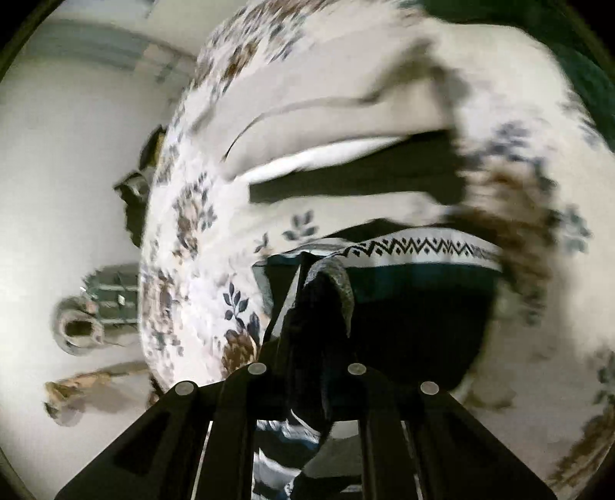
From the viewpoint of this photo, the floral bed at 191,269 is 0.462 m away.
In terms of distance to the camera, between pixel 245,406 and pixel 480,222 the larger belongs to pixel 480,222.
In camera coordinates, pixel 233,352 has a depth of 0.370 m.
